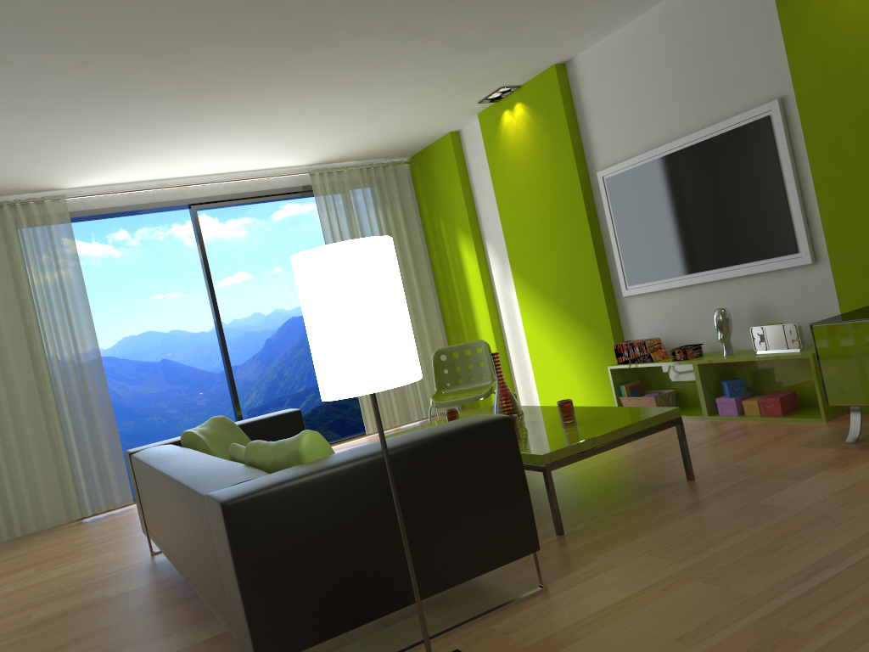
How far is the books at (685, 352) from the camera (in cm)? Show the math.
Edges: (671, 354), (702, 350)
Actual size ~ 21.0 cm
Apparent size = sqrt((702 - 671)**2 + (354 - 350)**2) = 31 px
Focal length ~ 750 px
Depth = focal length * actual size / apparent size = 750 * 21.0 / 31 = 508.1 cm
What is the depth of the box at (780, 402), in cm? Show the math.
Edges: (759, 408), (797, 401)
Actual size ~ 22.4 cm
Apparent size = sqrt((797 - 759)**2 + (408 - 401)**2) = 39 px
Depth = focal length * actual size / apparent size = 750 * 22.4 / 39 = 430.8 cm
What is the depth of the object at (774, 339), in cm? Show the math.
Edges: (752, 342), (803, 339)
Actual size ~ 29.1 cm
Apparent size = sqrt((803 - 752)**2 + (342 - 339)**2) = 51 px
Depth = focal length * actual size / apparent size = 750 * 29.1 / 51 = 427.9 cm
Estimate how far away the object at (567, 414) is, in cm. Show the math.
Edges: (564, 399), (569, 426)
Actual size ~ 13.5 cm
Apparent size = sqrt((569 - 564)**2 + (426 - 399)**2) = 27 px
Depth = focal length * actual size / apparent size = 750 * 13.5 / 27 = 375.0 cm
